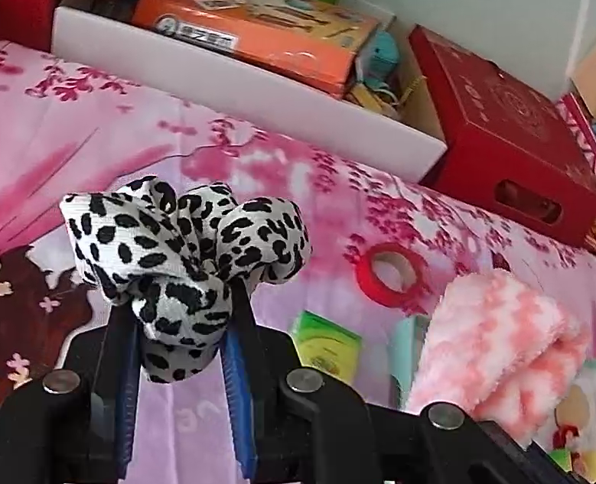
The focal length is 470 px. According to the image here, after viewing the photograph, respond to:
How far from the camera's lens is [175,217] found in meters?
0.124

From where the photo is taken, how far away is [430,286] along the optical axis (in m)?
0.394

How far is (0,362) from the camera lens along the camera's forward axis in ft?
0.684

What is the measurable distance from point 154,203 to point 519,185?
0.569 metres

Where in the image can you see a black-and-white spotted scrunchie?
(184, 244)

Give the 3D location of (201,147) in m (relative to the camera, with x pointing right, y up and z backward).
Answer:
(-0.076, 0.075, -0.363)

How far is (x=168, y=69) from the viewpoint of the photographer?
1.289 ft

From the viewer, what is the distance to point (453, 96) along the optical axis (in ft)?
1.799

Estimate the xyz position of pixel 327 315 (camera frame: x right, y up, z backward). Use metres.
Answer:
(0.022, -0.052, -0.332)

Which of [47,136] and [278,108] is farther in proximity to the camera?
[278,108]

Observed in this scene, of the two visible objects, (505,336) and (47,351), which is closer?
(505,336)

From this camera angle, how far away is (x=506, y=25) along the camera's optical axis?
0.673m

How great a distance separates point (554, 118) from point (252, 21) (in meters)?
0.577

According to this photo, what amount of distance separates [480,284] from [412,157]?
316 mm

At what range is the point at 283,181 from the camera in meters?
0.385

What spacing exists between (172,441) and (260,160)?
0.236 meters

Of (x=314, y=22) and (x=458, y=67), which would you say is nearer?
(x=314, y=22)

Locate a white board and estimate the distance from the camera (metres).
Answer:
(239, 99), 0.418 metres

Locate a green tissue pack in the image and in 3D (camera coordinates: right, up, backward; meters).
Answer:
(325, 339), at (0.019, -0.061, -0.293)

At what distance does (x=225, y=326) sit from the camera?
104 millimetres
